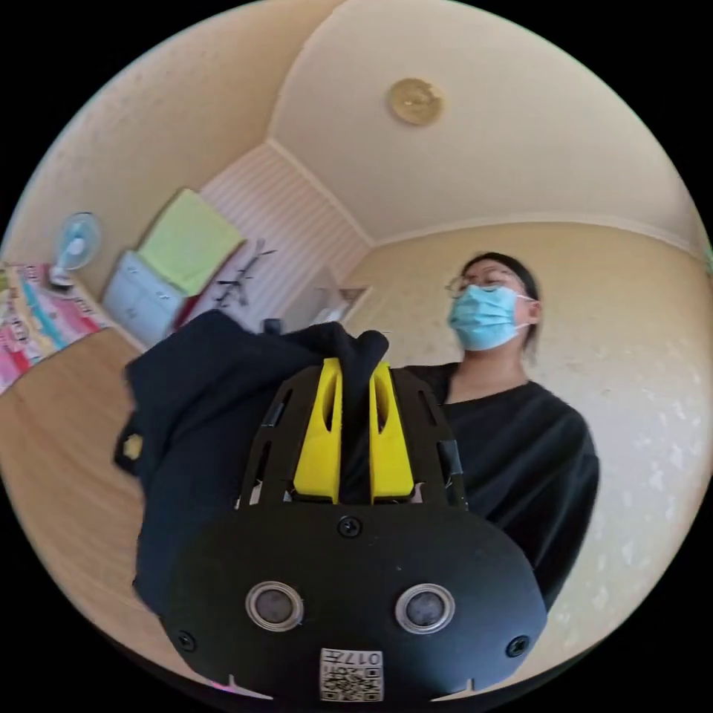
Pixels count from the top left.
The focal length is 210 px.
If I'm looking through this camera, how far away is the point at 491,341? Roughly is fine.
Approximately 12 inches.
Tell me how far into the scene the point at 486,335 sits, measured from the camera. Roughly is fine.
Approximately 12 inches.
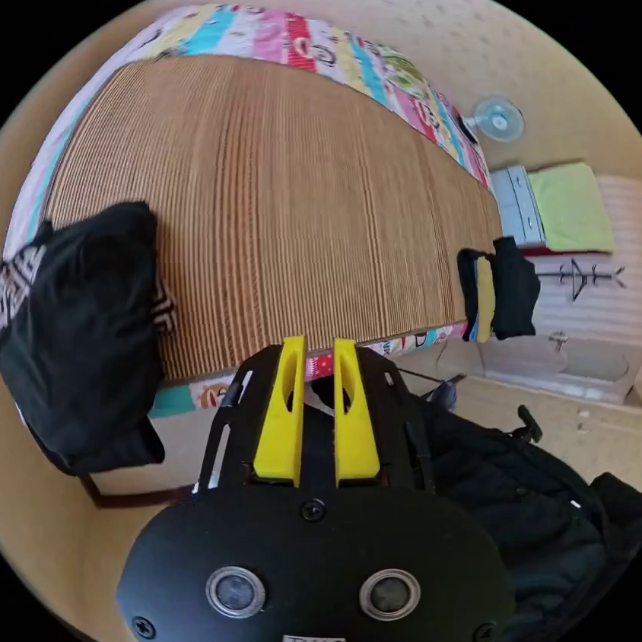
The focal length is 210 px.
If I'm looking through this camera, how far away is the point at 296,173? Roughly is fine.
Approximately 18 inches.
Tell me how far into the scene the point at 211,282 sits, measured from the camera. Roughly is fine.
Approximately 15 inches.
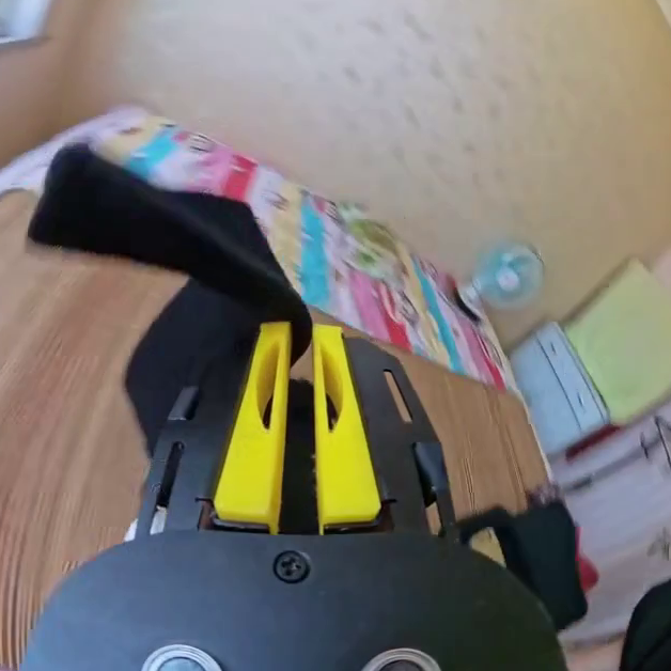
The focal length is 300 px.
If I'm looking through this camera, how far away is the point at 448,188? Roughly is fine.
Approximately 56 inches.
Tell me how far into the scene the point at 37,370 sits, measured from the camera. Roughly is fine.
Approximately 13 inches.
